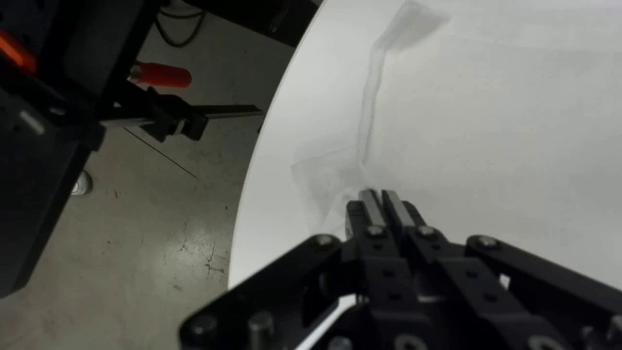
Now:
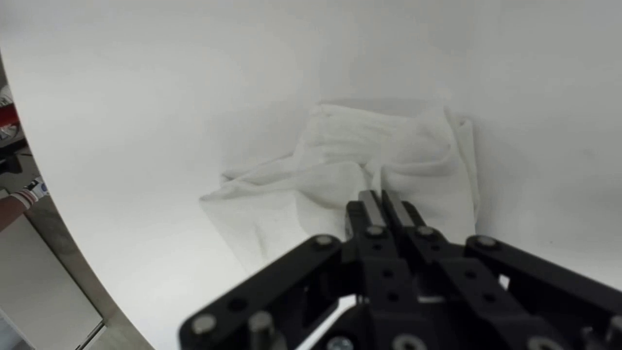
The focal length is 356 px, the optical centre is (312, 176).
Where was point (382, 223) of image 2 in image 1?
on the gripper
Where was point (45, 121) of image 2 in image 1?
[331, 95]
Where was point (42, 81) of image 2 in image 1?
[369, 53]
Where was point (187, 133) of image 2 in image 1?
[534, 161]
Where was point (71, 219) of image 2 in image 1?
[260, 215]
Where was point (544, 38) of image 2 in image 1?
out of view
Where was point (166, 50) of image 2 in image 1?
[580, 68]
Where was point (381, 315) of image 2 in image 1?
on the gripper
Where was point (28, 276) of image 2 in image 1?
out of view
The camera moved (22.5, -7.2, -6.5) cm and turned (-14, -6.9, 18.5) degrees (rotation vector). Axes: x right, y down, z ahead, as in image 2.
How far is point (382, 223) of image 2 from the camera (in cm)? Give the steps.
Match in image 1: it moves with the camera, so can't triangulate
Estimated depth ≈ 13.7 cm
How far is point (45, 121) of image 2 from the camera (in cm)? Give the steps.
Match in image 1: (331, 95)
Lens distortion: small
With the camera's turn undone = (331, 95) rotated by (14, 6.9, -18.5) degrees = (333, -13)
Shift in x = 333 - 45 = 288 px
Pixels from centre = 333 - 312 = 21 px
Depth = (focal length × move right - pixels from centre × move ahead) / shift = (356 × 22.5 - 21 × (-6.5)) / 288 = (8010 - (-136.5)) / 288 = 8146.5 / 288 = 28.3 cm
